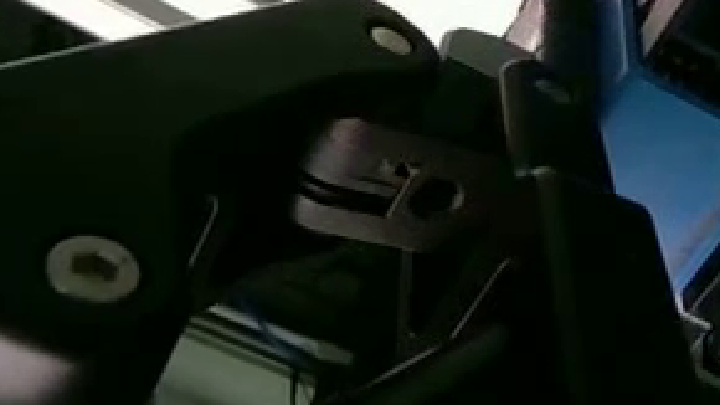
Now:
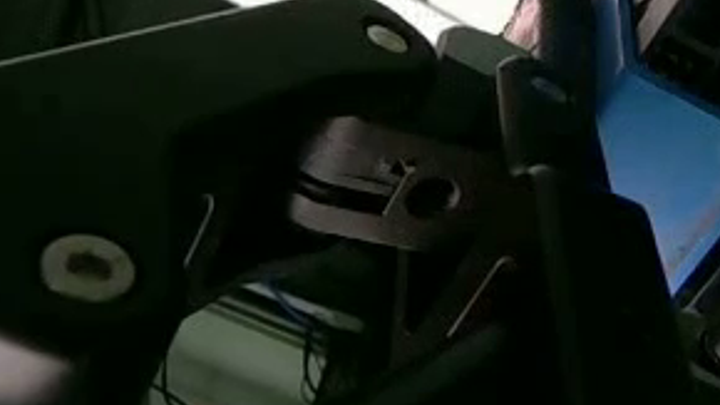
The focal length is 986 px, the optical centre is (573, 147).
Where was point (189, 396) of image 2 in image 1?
out of view
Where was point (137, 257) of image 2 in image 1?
on the gripper
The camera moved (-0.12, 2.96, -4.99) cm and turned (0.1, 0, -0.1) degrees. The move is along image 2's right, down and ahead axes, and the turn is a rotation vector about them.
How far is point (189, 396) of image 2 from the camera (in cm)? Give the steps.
Same point in image 1: out of view, so can't triangulate
Depth by eye ≈ 139.6 cm
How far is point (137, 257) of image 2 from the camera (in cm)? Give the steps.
Same point in image 1: it moves with the camera, so can't triangulate
Depth by eye ≈ 7.1 cm
